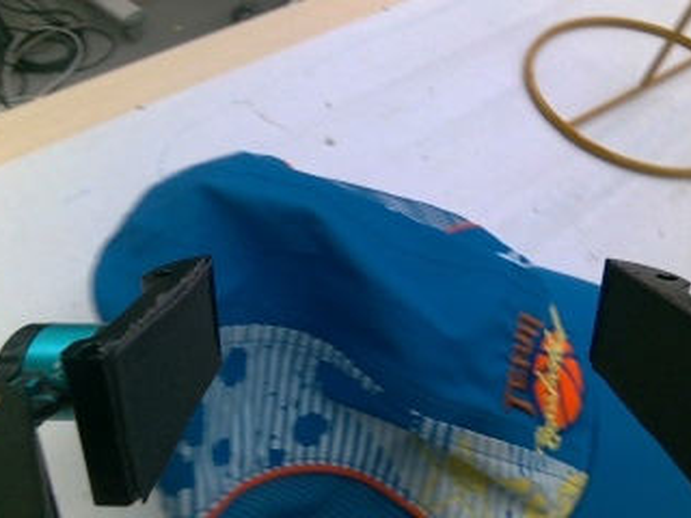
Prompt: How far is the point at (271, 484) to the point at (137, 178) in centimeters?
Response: approx. 21.0cm

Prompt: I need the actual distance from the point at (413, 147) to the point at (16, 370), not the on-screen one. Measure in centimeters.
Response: approx. 24.8cm

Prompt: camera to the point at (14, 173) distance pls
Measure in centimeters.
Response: approx. 26.9cm

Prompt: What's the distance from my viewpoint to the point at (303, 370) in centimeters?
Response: approx. 12.1cm

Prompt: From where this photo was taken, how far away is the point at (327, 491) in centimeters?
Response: approx. 11.6cm

